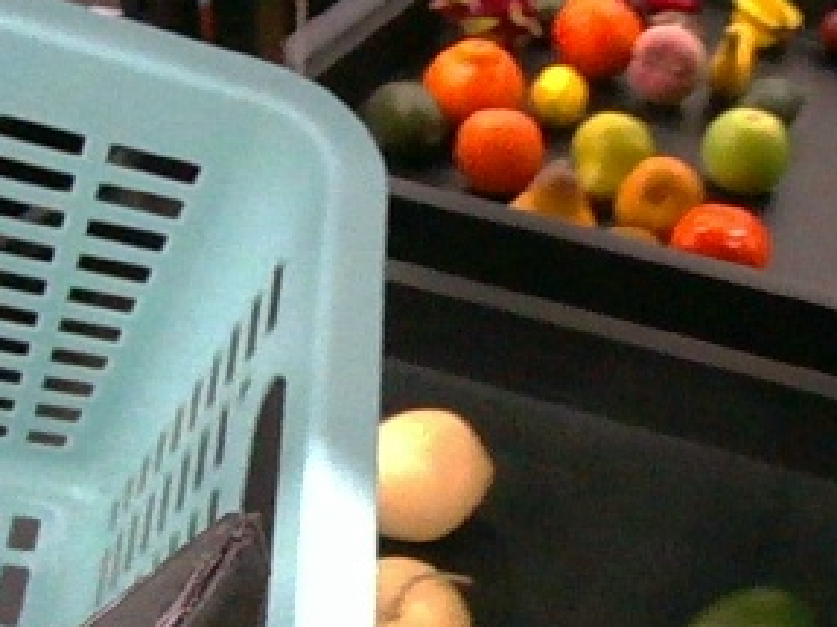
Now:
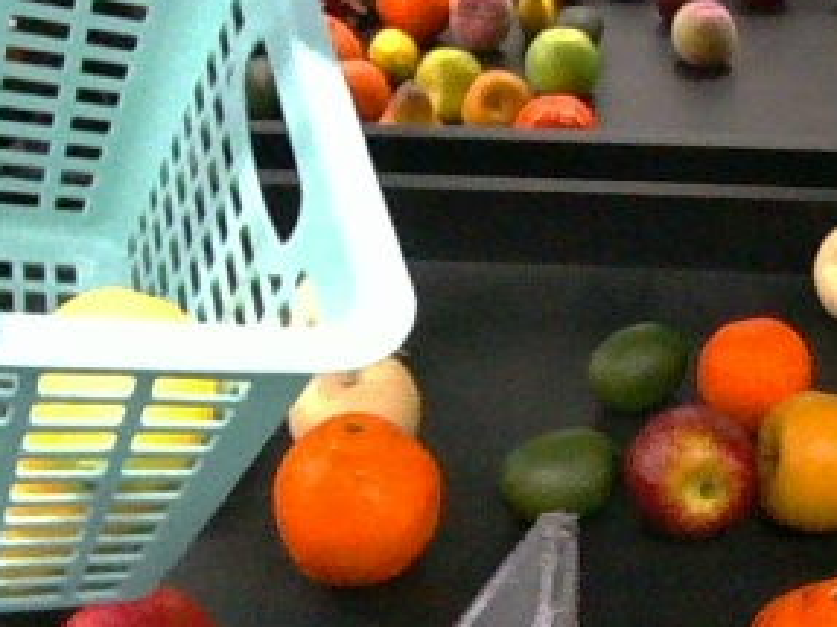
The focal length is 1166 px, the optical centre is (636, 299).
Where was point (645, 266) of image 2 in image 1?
[789, 468]
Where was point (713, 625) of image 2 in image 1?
out of view
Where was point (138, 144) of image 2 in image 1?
[143, 387]
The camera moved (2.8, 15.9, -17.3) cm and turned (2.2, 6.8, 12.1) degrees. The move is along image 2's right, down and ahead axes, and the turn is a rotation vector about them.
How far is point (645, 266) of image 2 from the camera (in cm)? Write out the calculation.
Same point in image 1: (789, 468)
Lens distortion: small
With the camera's turn undone = (789, 468) rotated by (-2.2, -6.8, -12.1) degrees = (688, 490)
Disparity in y = 490 − 266 = 224 px
Pixels from centre = 490 − 299 = 191 px
Depth = (focal length × move down − pixels from centre × move ahead) ÷ disparity = (1166 × 15.9 − 191 × (-17.3)) ÷ 224 = (18539.4 − (-3304.3)) ÷ 224 = 21843.7 ÷ 224 = 97.5 cm
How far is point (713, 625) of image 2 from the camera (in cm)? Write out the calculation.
Same point in image 1: out of view, so can't triangulate
Estimated depth ≈ 64.8 cm
